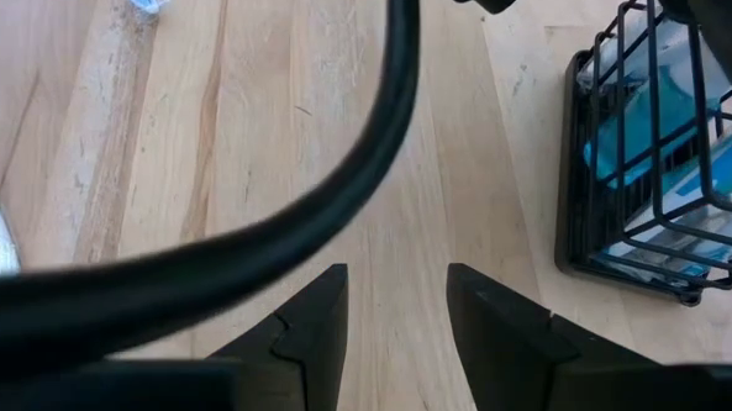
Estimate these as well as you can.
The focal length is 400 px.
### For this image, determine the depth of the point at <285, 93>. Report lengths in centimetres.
26.2 cm

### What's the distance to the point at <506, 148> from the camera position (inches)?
10.1 in

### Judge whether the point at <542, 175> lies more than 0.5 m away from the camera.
No

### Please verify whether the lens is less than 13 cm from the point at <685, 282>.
No

